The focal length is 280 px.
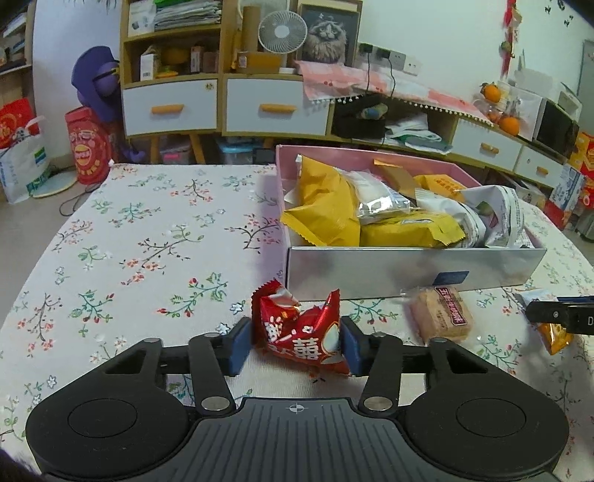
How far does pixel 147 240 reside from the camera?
223 millimetres

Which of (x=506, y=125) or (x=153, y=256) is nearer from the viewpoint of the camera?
(x=153, y=256)

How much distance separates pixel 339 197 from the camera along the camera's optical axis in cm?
20.2

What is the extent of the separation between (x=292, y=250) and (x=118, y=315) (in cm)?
12.9

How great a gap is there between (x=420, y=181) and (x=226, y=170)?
0.795ft

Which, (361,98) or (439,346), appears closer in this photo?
(439,346)

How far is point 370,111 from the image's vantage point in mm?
876

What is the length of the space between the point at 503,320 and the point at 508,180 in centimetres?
147.7

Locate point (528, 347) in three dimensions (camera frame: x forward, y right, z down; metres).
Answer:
(0.158, 0.187, 0.075)

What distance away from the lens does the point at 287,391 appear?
0.453 ft

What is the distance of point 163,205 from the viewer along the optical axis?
269mm

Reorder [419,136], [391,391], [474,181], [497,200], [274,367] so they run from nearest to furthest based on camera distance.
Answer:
[391,391], [274,367], [497,200], [474,181], [419,136]

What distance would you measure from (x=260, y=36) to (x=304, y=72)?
0.246m

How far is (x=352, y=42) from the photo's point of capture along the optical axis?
0.911m

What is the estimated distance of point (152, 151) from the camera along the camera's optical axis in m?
0.931

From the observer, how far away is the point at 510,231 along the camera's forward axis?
0.624ft

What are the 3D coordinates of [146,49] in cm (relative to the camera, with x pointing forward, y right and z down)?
(70.8, -57.2, -78.4)

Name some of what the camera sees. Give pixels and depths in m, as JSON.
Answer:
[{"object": "snack box", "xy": [408, 271], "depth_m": 0.180}, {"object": "red foil snack packet", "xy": [301, 330], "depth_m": 0.133}, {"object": "brown biscuit pack", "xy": [442, 315], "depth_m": 0.162}]
